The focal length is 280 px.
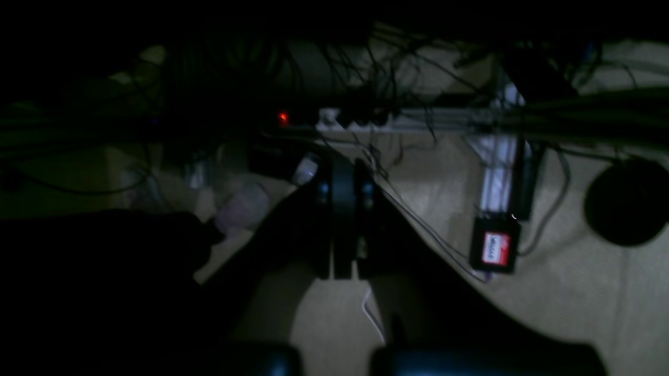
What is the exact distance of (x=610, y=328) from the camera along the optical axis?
416 mm

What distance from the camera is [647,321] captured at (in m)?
0.40
